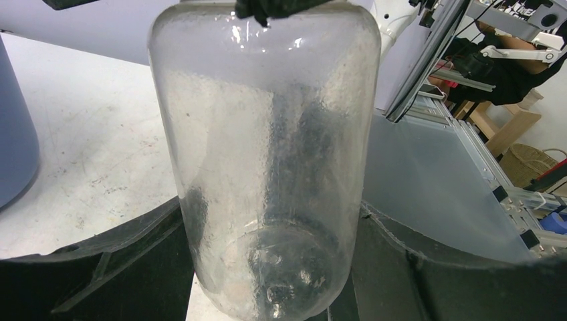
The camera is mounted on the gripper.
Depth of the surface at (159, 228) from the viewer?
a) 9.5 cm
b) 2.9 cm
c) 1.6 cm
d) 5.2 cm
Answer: a) 9.5 cm
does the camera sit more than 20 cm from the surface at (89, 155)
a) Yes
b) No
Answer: a) Yes
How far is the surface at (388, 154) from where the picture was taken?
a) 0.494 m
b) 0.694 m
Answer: b) 0.694 m
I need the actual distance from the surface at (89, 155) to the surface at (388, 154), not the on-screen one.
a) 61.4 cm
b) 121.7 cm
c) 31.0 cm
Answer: a) 61.4 cm
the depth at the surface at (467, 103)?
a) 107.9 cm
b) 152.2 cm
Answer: b) 152.2 cm
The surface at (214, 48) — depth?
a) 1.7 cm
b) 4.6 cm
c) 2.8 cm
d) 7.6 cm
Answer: d) 7.6 cm
